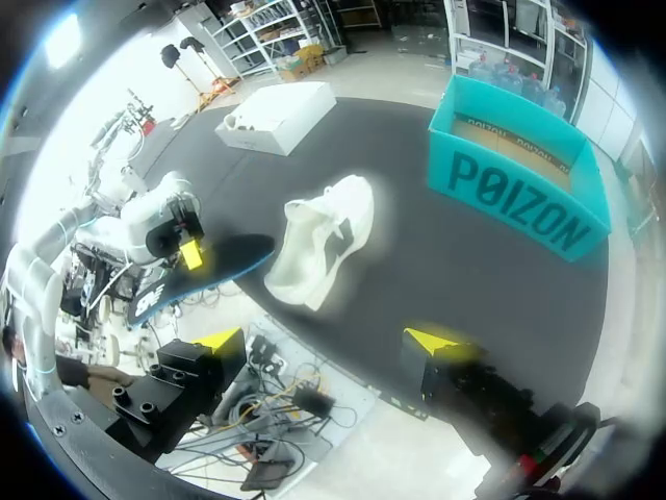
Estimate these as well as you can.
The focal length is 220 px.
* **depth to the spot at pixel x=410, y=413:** 82 cm
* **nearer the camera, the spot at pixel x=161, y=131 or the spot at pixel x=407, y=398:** the spot at pixel x=407, y=398
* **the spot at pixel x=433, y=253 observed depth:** 37 cm
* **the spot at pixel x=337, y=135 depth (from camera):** 57 cm
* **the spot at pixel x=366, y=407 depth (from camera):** 84 cm
